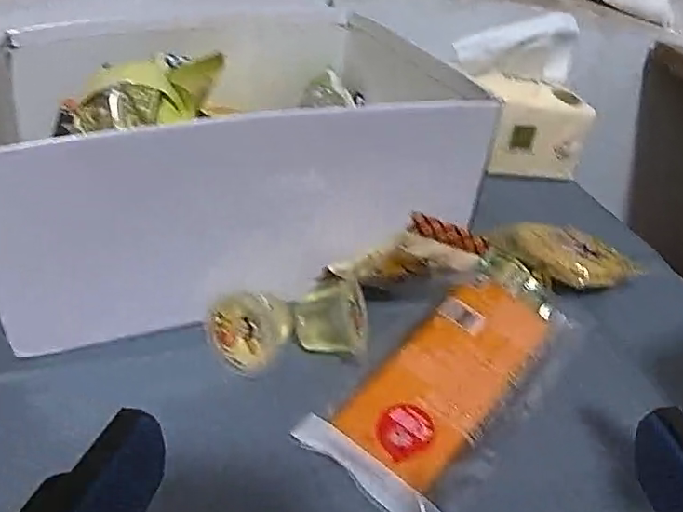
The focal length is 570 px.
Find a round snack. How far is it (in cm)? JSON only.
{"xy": [246, 326], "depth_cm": 27.9}
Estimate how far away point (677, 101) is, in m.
0.800
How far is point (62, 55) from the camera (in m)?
0.347
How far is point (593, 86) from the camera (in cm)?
71.2
